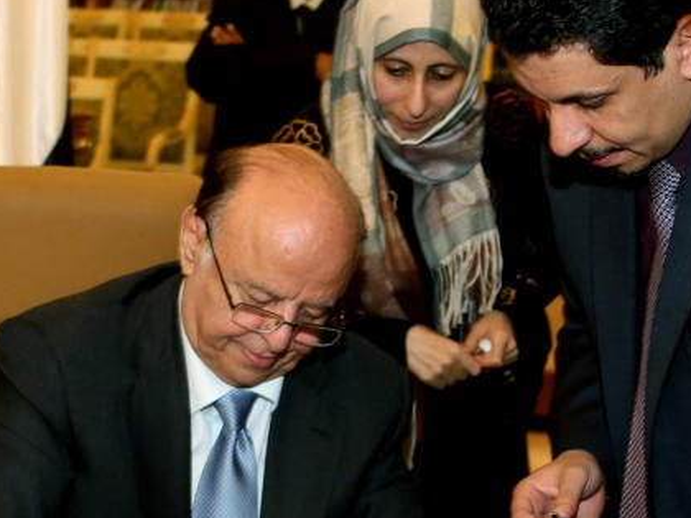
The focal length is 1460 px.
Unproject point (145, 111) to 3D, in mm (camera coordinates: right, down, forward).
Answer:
(-1007, -745, 7324)

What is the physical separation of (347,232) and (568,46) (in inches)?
14.1

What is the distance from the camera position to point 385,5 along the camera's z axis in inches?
103

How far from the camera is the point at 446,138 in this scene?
2.60 metres

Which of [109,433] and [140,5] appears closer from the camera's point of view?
[109,433]

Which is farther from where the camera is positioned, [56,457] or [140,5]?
[140,5]

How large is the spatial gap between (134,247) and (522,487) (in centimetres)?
70

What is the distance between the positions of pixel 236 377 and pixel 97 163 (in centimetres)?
555

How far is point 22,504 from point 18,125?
75.8 inches

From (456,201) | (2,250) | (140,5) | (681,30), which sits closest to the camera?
(681,30)

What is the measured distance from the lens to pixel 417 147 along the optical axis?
8.53 feet

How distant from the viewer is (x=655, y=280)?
1.92 m

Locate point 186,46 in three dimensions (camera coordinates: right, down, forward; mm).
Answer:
(-805, -1073, 7383)

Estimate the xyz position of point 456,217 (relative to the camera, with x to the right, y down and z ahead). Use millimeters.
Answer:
(195, -72, 2596)

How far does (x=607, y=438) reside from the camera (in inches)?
79.9

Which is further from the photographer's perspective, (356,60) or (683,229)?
(356,60)

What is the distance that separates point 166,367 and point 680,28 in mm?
758

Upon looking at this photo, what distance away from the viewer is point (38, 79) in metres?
3.56

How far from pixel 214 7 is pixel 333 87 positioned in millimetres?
1913

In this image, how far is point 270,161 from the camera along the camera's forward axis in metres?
1.88

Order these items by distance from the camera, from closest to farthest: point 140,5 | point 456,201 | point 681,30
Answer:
1. point 681,30
2. point 456,201
3. point 140,5

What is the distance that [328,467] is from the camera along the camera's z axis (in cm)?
189

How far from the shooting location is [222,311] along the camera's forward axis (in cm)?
184
